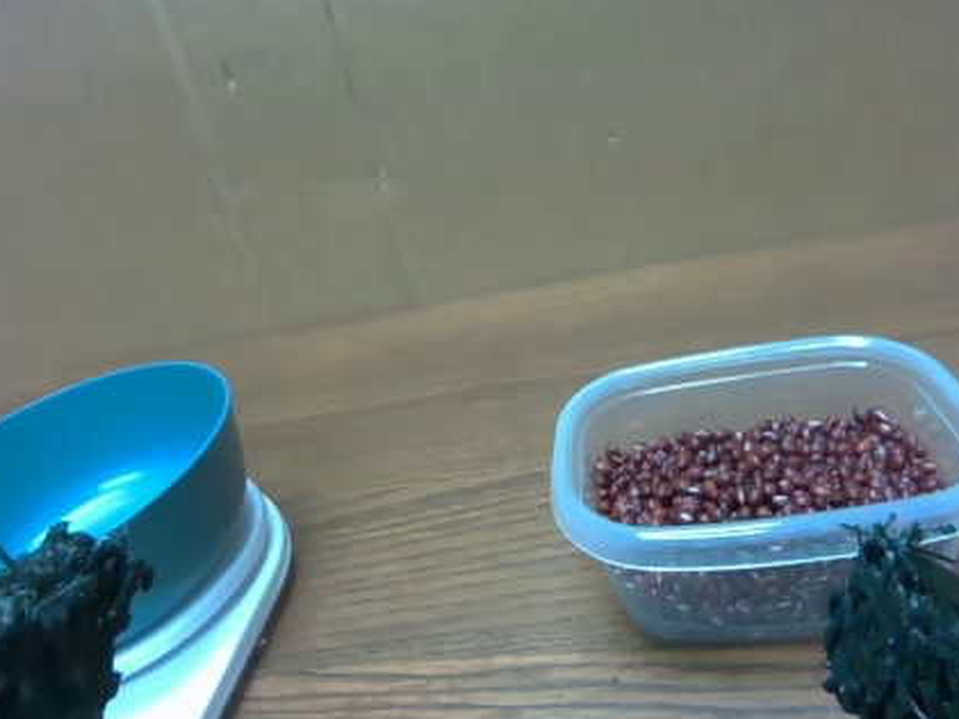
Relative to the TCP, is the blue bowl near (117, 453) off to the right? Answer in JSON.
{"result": false}
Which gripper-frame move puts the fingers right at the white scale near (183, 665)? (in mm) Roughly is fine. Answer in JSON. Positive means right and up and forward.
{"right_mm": -133, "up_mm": -196, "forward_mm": 148}
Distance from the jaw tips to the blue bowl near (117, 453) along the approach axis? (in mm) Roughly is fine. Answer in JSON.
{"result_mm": 264}
